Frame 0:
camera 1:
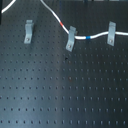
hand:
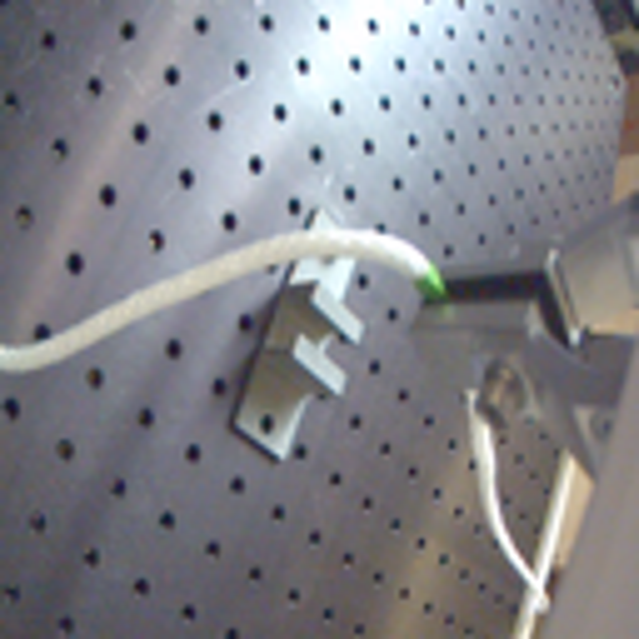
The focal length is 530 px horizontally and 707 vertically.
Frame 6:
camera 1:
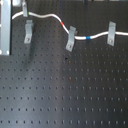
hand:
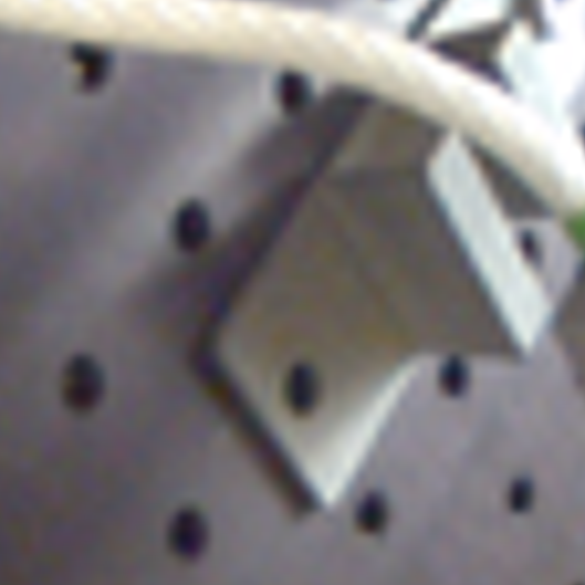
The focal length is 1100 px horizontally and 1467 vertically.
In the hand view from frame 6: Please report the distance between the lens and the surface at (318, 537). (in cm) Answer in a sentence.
Along the camera's viewing axis, the surface at (318, 537) is 17.6 cm out.
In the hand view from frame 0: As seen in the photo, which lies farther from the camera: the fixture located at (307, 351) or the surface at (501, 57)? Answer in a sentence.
Of the fixture located at (307, 351) and the surface at (501, 57), the camera is farther from the surface at (501, 57).
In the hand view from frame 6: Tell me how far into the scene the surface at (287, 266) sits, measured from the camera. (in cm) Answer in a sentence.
The surface at (287, 266) appears at a camera distance of 16.7 cm.
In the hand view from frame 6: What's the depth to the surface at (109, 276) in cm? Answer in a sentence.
From the lens, the surface at (109, 276) is about 15.6 cm away.
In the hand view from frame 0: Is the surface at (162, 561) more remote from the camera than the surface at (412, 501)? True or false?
false
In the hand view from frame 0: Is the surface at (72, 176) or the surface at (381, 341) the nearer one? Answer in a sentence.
Comparing the surface at (72, 176) and the surface at (381, 341), the smaller distance from the camera belongs to the surface at (72, 176).
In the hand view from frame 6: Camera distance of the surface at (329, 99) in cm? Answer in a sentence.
The depth of the surface at (329, 99) is 17.6 cm.
